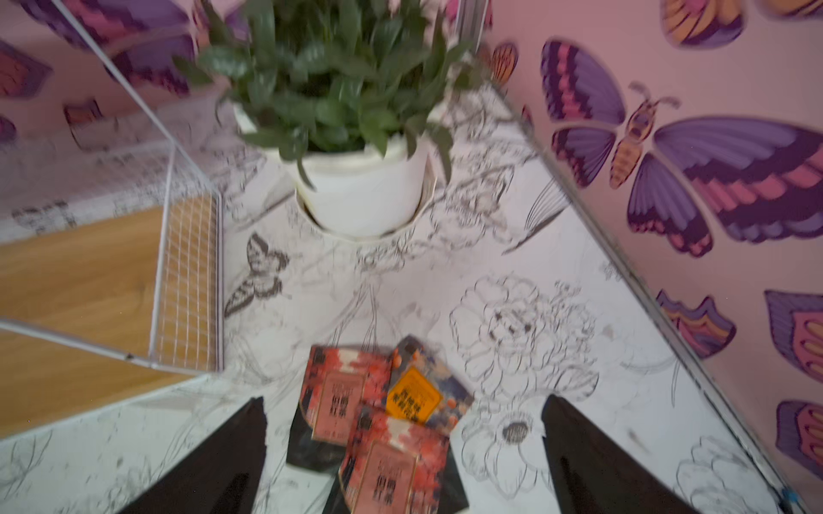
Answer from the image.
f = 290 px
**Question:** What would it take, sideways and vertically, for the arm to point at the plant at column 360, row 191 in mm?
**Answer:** 37 mm to the left; 25 mm up

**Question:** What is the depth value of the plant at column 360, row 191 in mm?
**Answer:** ~233 mm

